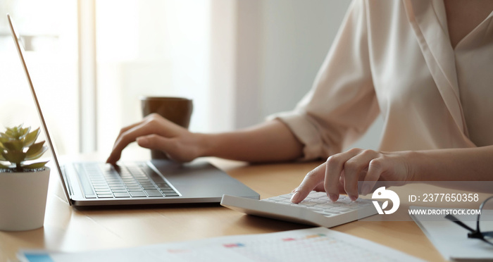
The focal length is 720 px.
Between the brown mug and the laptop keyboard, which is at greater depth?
The brown mug.

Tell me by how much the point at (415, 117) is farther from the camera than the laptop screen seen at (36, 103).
266 millimeters.

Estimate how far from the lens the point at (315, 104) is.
1084 millimeters.

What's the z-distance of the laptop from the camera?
849 millimeters.

